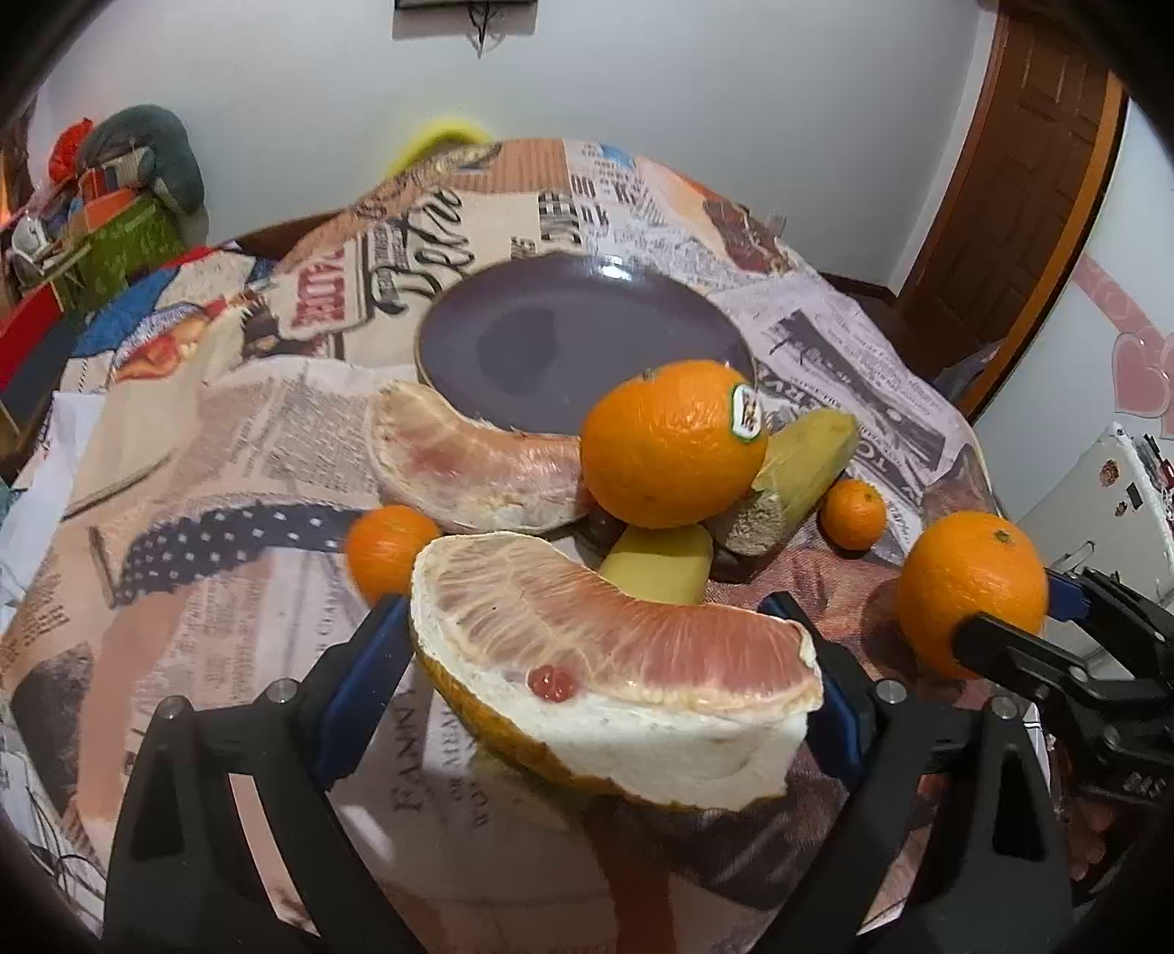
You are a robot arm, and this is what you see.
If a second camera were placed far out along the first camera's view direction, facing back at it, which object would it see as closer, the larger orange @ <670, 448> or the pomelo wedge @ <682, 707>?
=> the larger orange
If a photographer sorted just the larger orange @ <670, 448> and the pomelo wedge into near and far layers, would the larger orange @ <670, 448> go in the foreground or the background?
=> the background
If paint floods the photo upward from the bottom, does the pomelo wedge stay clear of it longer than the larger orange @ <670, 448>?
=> no
